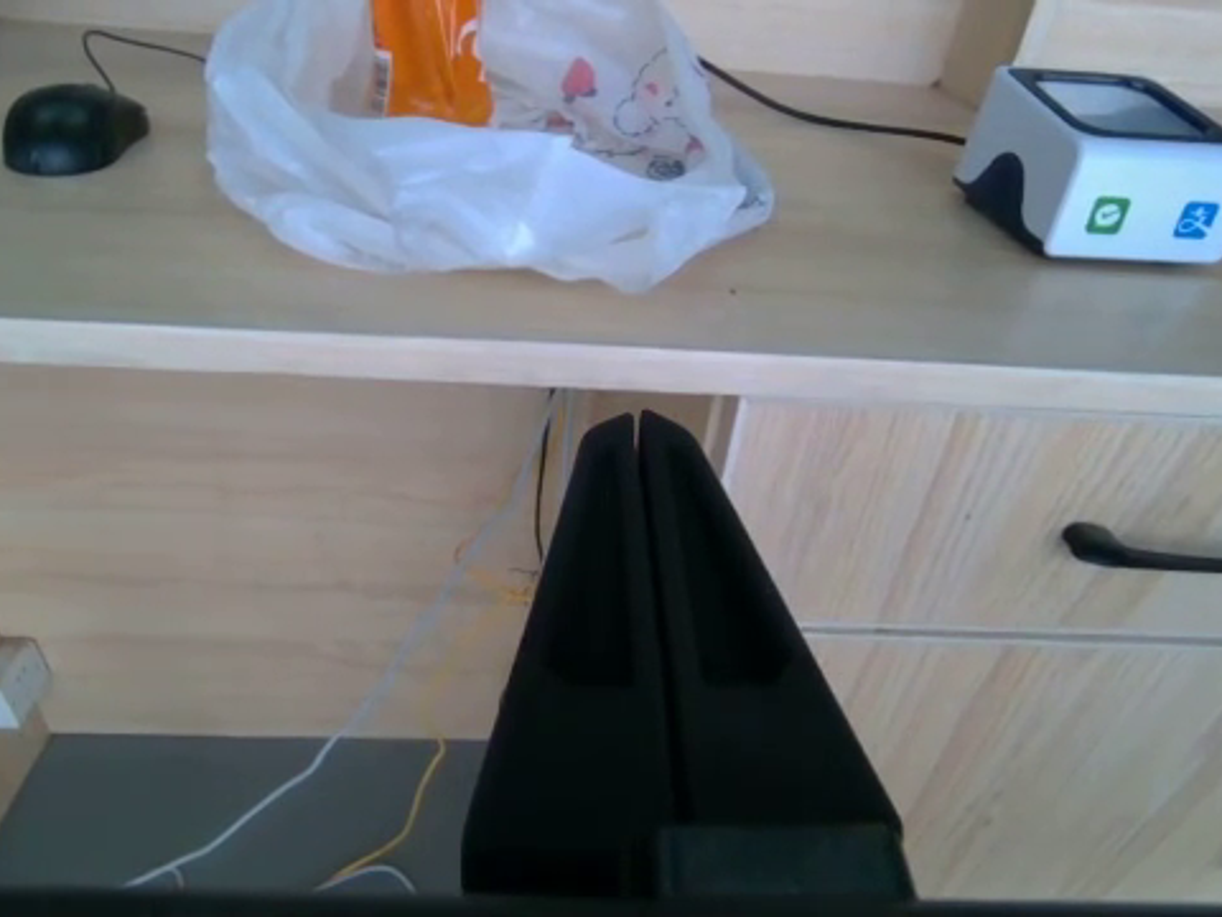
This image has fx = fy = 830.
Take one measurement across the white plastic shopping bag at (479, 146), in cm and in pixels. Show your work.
Physical span ≈ 24.1 cm
Edge pixels: (207, 146), (739, 146)
Span in the image = 739 − 207 = 532 px
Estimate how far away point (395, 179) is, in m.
0.260
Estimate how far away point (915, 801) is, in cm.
50.6
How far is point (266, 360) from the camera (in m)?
0.298
